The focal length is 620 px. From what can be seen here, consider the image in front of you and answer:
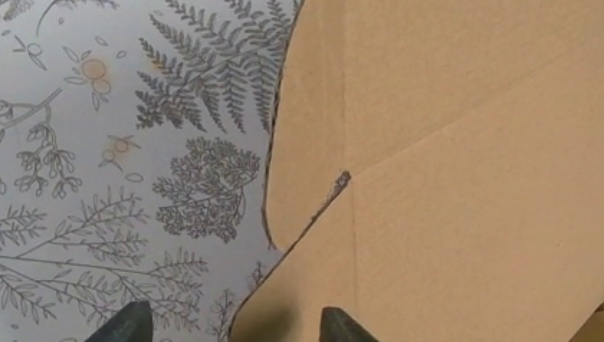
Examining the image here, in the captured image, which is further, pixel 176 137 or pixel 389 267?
pixel 176 137

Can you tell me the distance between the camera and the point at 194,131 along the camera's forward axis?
1.121 ft

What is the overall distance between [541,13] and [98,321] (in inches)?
8.81

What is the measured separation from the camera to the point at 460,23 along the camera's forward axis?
0.669 feet

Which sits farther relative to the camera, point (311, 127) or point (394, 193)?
point (394, 193)

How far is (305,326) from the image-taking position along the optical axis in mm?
167

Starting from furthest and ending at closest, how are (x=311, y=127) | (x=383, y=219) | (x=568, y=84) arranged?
(x=568, y=84)
(x=383, y=219)
(x=311, y=127)

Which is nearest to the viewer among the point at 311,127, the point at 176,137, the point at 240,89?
the point at 311,127

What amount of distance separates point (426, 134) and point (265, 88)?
19.5cm

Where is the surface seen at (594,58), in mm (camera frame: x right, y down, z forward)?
(127, -48, 287)

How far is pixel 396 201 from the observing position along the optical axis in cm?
19.5

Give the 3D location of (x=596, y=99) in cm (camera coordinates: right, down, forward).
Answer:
(13.3, -3.1, 29.8)

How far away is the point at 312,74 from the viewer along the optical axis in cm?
15.6

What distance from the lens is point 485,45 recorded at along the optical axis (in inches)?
8.60

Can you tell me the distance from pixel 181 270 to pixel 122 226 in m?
0.037

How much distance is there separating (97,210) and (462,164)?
17.1 centimetres

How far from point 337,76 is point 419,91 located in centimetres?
4.0

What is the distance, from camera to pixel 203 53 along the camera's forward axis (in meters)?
0.363

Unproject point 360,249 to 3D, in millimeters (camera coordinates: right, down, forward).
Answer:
(17, 23, 183)

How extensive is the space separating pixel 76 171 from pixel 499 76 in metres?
0.193

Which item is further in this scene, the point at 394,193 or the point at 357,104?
the point at 394,193

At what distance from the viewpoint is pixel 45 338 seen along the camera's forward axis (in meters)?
0.258

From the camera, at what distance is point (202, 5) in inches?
14.82
